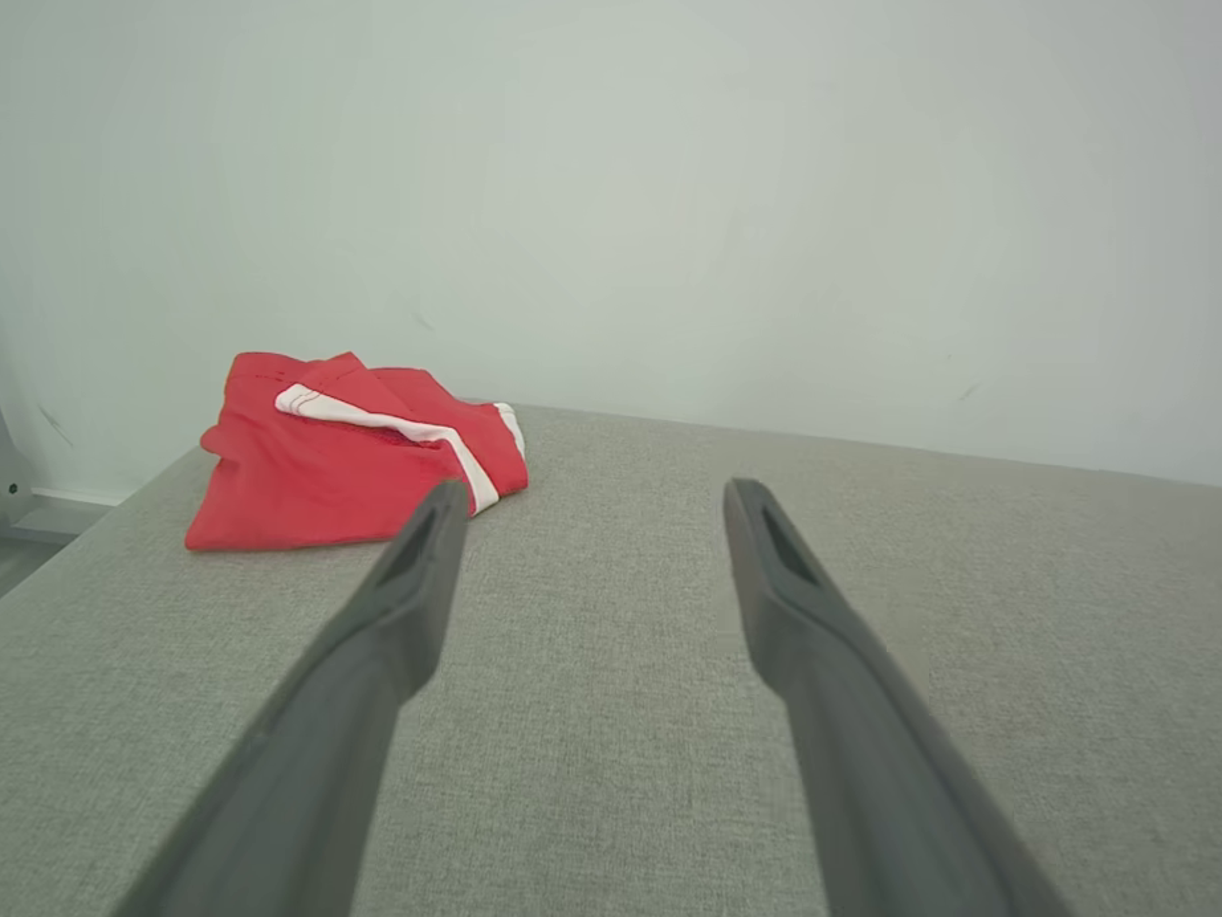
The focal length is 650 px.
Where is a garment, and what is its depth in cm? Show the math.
Position in the image: (339, 435)
Endpoints: (210, 451), (522, 451)
Span in pixels = 522 - 210 = 312 px
Actual span ≈ 17.1 cm
Depth = focal length · actual span / span in pixels = 650 · 17.1 / 312 = 35.6 cm
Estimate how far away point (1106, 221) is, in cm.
57.9
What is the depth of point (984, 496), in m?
0.421
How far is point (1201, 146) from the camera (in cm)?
54.8
